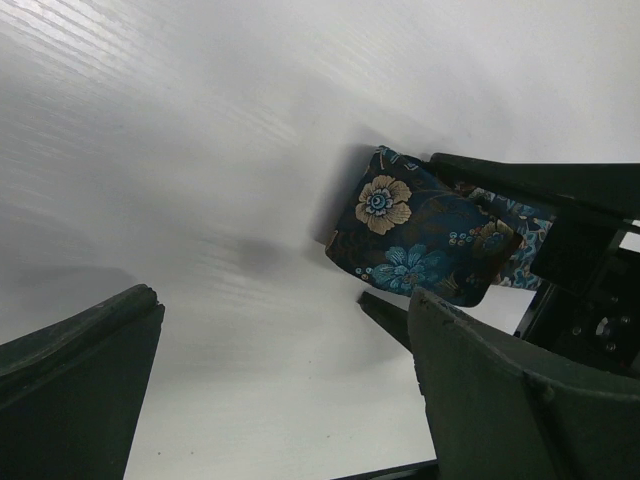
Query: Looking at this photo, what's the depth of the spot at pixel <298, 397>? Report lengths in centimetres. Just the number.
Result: 24.7
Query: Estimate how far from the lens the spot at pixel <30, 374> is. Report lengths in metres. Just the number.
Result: 0.075
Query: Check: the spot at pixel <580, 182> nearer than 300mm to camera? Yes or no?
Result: Yes.
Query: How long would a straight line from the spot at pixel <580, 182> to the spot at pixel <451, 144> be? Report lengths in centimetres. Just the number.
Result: 8.1
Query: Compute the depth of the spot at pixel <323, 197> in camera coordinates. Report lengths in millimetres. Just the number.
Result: 209
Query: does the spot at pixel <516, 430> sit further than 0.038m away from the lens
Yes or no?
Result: Yes.
